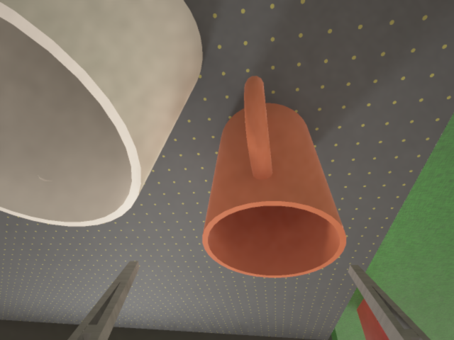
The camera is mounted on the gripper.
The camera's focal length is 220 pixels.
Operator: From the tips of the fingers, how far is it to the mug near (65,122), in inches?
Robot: About 5.0 inches.
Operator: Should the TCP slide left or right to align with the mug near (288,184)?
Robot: The answer is right.
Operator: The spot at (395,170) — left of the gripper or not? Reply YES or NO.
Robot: NO
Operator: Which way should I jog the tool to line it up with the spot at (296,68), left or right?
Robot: My answer: right.
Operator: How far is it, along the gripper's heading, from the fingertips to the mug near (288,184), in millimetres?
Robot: Approx. 21 millimetres.
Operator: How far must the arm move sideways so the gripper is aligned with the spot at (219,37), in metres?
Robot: Around 0.012 metres left.
